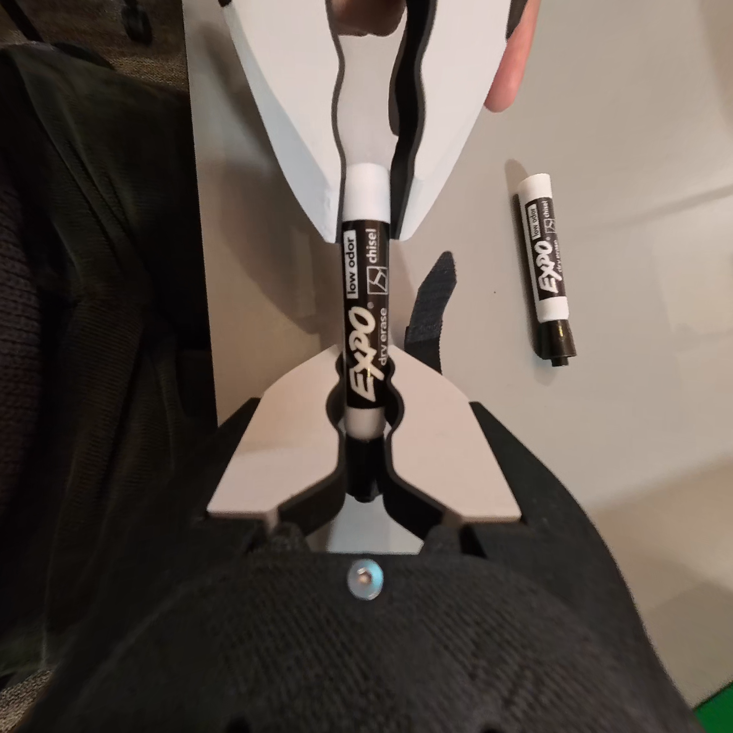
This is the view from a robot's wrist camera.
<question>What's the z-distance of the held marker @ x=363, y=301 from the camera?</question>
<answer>approx. 4.1 inches</answer>
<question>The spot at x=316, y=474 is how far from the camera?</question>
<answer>approx. 2.8 inches</answer>
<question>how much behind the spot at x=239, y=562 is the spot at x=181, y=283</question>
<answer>approx. 7.3 inches</answer>
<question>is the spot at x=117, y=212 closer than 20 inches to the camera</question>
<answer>yes</answer>
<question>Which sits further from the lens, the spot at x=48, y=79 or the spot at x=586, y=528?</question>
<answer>the spot at x=48, y=79</answer>
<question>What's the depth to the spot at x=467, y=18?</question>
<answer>approx. 3.1 inches</answer>
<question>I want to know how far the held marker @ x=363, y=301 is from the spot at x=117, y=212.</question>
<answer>approx. 8.6 inches</answer>
